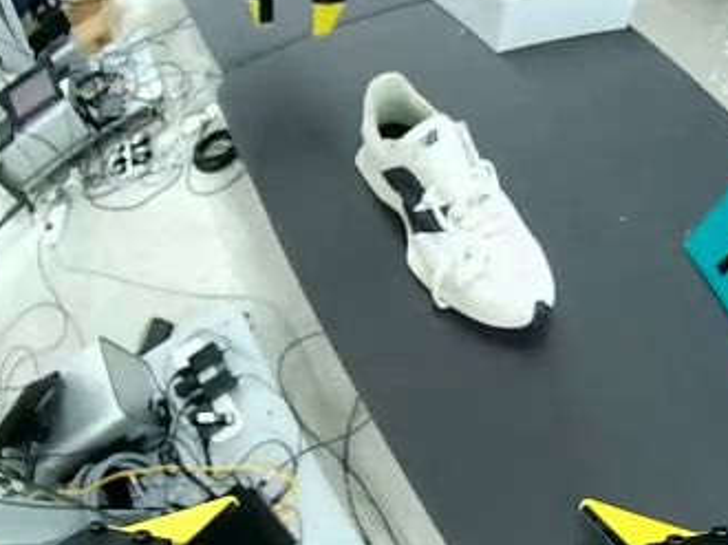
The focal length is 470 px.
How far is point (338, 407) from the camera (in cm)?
120.5
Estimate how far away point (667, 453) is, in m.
0.411
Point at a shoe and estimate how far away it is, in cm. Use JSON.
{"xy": [453, 215], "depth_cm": 41.2}
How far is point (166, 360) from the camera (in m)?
1.125
